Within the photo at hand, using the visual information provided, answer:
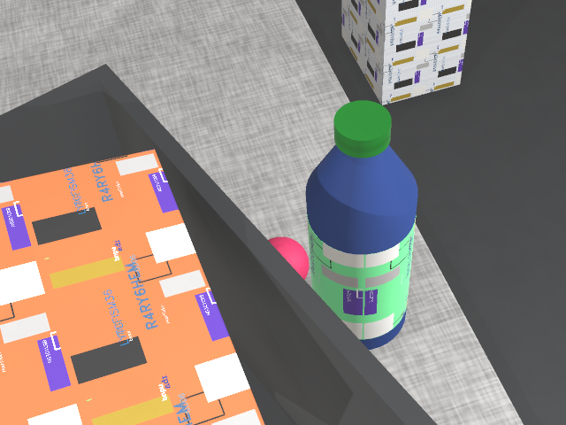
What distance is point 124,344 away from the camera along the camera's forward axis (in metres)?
0.340

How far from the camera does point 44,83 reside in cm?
73.6

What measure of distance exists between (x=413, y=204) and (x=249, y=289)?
104 millimetres

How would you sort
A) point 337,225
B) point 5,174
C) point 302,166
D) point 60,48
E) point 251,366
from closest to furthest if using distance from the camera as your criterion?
point 337,225 → point 5,174 → point 251,366 → point 302,166 → point 60,48

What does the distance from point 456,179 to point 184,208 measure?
1.315 m

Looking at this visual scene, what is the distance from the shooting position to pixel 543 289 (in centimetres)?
151.6

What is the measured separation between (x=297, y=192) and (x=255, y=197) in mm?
34

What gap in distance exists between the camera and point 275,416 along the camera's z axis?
513mm

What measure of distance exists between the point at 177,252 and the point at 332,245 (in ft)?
0.386

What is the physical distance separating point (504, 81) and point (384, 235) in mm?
1542

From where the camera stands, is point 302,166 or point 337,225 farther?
point 302,166

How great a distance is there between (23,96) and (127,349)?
1.488 feet

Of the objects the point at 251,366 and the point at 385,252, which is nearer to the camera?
the point at 385,252

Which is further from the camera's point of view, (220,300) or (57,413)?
(220,300)

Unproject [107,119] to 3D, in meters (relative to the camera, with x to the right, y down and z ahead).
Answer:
(-0.110, -0.058, 0.499)

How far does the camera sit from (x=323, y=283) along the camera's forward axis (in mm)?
498

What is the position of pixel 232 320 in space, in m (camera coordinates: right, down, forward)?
(-0.032, 0.068, 0.504)

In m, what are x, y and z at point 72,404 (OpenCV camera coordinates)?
(-0.085, 0.078, 0.323)

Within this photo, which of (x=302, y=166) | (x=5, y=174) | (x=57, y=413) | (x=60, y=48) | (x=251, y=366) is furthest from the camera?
(x=60, y=48)

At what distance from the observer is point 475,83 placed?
188.1cm

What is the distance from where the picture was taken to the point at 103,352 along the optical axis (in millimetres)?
337

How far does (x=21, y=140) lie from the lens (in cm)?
47.0

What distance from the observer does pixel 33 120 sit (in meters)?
0.466
